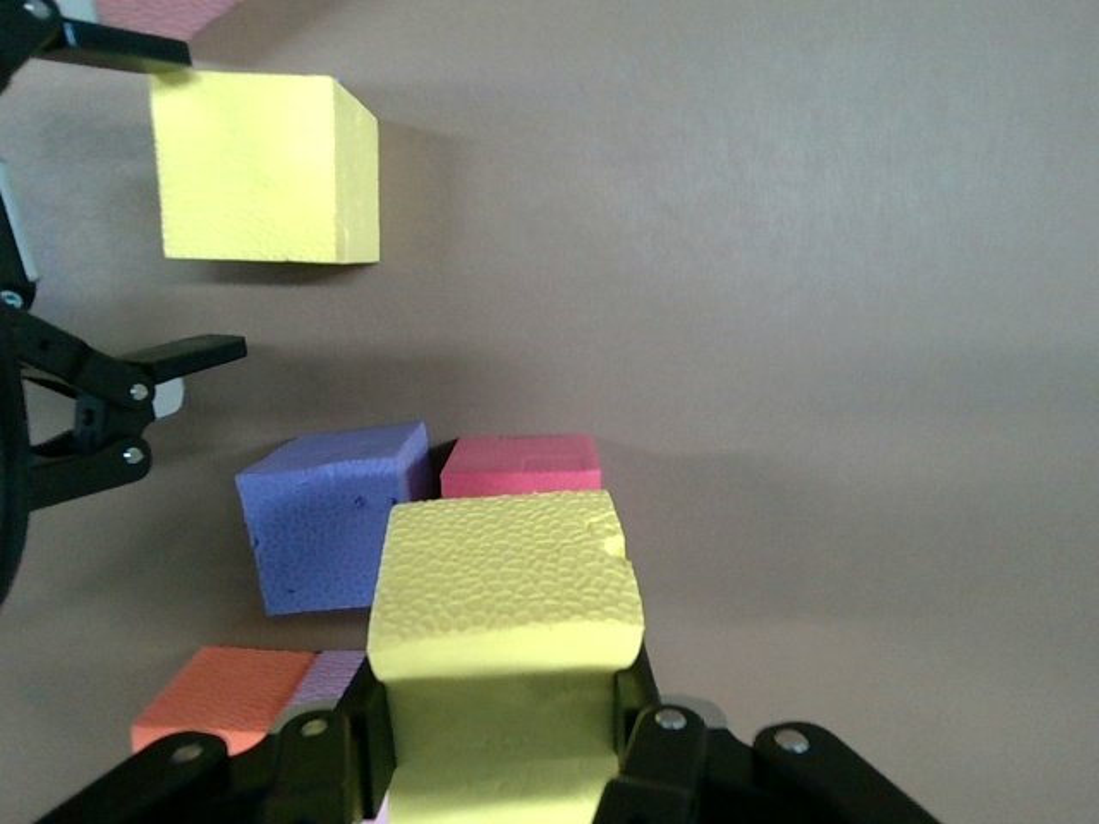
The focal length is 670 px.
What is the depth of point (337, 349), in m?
0.295
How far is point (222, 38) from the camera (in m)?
0.268
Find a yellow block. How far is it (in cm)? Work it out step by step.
Pixel: (265, 155)
Endpoints: (265, 76), (265, 260)
Size in pixels = 260 − 76 = 184 px
Actual size ≈ 5.8 cm
Depth = focal length × actual size / size in pixels = 670 × 5.8 / 184 = 21.1 cm
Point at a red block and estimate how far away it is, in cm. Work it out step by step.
Pixel: (483, 467)
Endpoints: (446, 468), (599, 463)
Size in pixels = √((599 − 446)² + (468 − 463)²) = 153 px
Actual size ≈ 5.9 cm
Depth = focal length × actual size / size in pixels = 670 × 5.9 / 153 = 25.8 cm
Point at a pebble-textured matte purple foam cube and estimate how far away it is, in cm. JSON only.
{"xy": [318, 498], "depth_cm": 24.3}
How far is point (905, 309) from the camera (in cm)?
29.2
